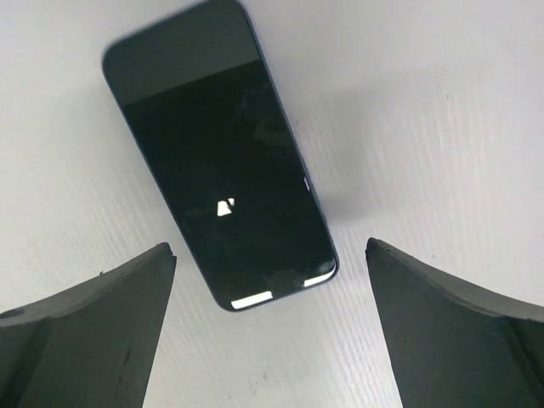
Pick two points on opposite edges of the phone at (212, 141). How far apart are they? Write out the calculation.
True span ≈ 14.9 cm
Edge pixels: (166, 19), (273, 299)
Apparent span = √((273 - 166)² + (299 - 19)²) = 300 px
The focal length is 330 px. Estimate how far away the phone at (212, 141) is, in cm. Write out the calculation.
Distance = focal length × true span / apparent span = 330 × 14.9 / 300 = 16.4 cm
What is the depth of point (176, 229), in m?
0.180
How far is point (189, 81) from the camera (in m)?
0.149
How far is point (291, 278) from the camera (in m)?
0.184
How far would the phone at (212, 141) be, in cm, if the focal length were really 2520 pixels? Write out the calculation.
Distance = focal length × true span / apparent span = 2520 × 14.9 / 300 = 125.2 cm
